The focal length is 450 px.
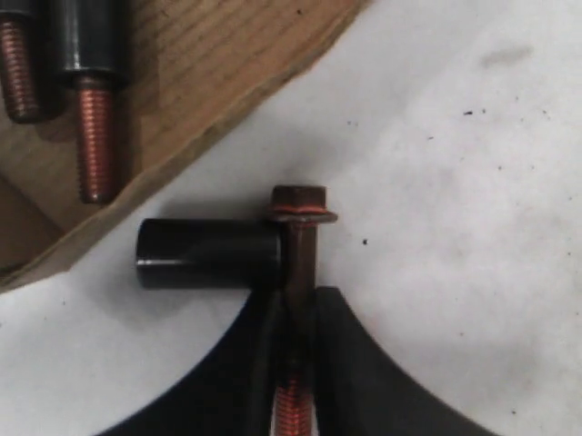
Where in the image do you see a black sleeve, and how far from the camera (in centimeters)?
(205, 255), 10.6 centimeters

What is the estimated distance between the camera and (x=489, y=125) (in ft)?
0.444

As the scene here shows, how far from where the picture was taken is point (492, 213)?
13.4 centimetres

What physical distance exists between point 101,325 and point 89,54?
0.067 meters

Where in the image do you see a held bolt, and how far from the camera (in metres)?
(300, 204), 0.112 metres

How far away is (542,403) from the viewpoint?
0.134 m

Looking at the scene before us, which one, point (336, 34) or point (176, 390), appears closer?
point (176, 390)

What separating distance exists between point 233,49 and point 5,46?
5.4 cm

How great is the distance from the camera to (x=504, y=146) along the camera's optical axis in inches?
5.34

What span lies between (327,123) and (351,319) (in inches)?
2.23

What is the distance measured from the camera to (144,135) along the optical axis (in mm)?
118

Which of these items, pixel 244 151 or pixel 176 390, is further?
pixel 244 151

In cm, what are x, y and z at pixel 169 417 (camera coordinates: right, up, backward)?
(-1.6, -3.0, -6.1)

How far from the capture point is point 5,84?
0.104 metres

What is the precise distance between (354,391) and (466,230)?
0.078 meters

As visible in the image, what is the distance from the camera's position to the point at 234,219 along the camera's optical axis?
115mm

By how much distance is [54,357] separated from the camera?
0.374 ft

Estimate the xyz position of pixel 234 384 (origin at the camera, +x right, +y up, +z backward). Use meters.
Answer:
(-0.009, -0.029, -0.071)
